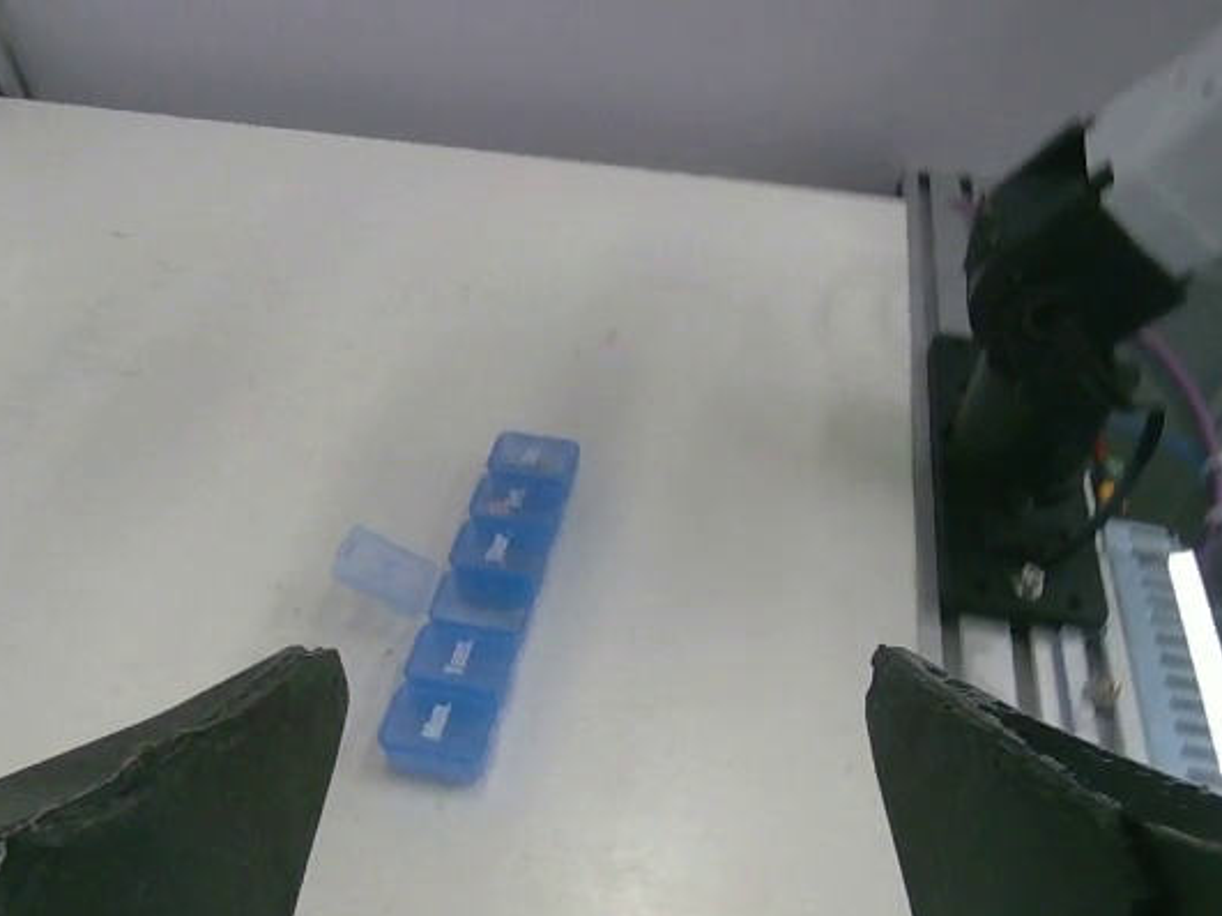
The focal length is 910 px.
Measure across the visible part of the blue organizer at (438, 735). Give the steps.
Actual size ≈ 4.0 cm
Edges: (436, 589), (528, 620)
Size in pixels = √((528 − 436)² + (620 − 589)²) = 97 px
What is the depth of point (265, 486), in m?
0.430
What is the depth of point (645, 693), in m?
0.359
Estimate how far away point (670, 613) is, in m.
0.385
